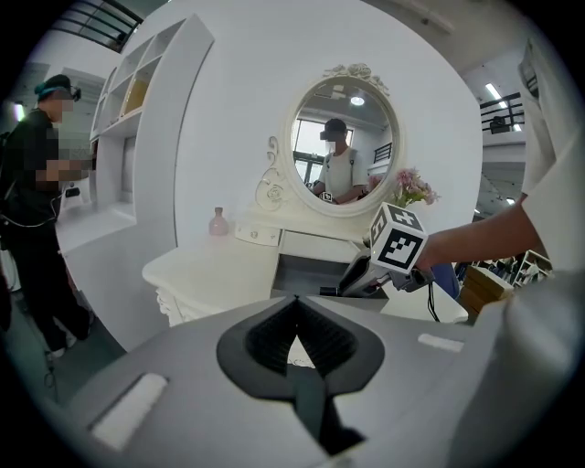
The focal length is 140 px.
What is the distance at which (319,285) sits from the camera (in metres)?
0.329

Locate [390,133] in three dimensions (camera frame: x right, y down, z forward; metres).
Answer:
(0.427, -0.436, 0.457)

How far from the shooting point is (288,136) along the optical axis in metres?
0.474

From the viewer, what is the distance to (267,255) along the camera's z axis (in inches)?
17.32

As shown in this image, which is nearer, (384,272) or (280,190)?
(384,272)

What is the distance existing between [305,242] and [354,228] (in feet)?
0.948

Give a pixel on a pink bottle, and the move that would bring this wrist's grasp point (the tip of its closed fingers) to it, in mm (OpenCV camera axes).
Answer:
[218,220], offset (-303, -99, 387)

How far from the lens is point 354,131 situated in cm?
48.8

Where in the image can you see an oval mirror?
(343, 142)

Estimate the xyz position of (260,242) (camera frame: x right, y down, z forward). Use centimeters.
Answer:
(-12.0, 3.7, 49.4)

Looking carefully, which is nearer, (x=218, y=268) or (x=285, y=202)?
(x=218, y=268)

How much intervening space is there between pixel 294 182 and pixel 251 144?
0.244 m

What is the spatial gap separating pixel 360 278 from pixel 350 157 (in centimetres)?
51.5

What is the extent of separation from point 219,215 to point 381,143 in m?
0.747

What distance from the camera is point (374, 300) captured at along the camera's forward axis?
23.9 centimetres

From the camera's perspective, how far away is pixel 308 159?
1.780 ft

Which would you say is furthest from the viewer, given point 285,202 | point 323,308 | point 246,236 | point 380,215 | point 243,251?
point 285,202

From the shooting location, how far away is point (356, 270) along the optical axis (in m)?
0.282

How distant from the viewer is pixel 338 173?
21.67 inches
